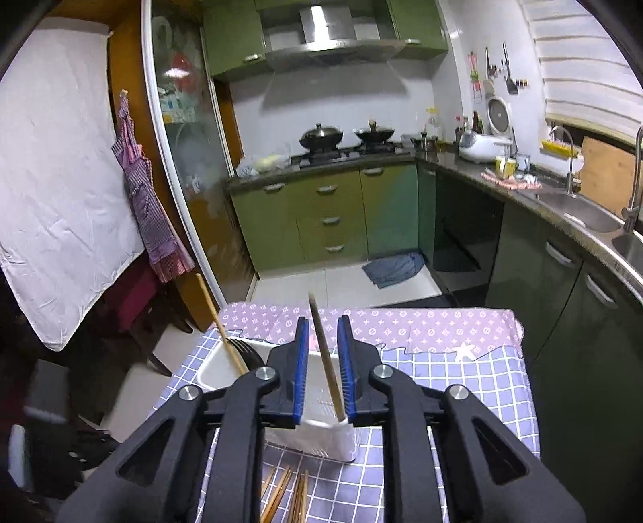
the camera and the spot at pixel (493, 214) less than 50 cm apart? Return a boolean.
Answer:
false
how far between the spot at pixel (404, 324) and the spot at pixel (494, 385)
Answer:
19.4 cm
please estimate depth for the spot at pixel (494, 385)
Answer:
26.1 cm
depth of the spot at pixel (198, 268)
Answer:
124.0 cm
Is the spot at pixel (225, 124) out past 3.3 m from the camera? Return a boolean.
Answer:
false
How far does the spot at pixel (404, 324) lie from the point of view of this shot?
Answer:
40.8 cm
